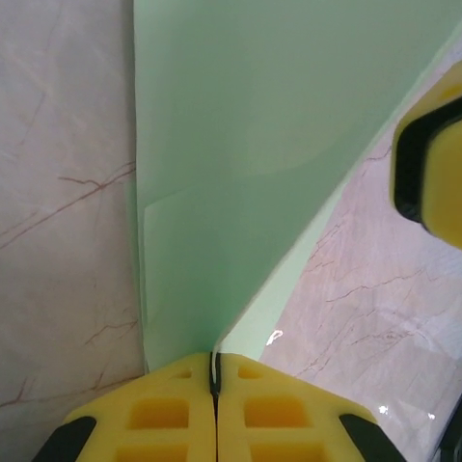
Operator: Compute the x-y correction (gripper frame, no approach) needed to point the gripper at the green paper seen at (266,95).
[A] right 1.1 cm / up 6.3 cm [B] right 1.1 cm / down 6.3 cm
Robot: [A] right 1.1 cm / up 6.3 cm
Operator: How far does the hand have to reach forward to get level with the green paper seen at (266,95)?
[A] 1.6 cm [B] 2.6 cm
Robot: [A] 1.6 cm
